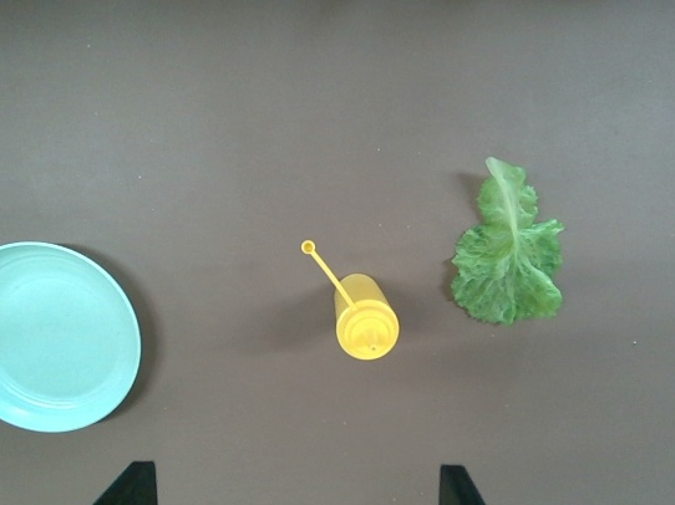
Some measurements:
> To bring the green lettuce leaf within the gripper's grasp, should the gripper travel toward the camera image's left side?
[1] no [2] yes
1
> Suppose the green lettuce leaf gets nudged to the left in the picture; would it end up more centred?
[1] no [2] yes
2
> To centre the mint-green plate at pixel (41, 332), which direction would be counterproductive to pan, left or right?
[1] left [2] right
2
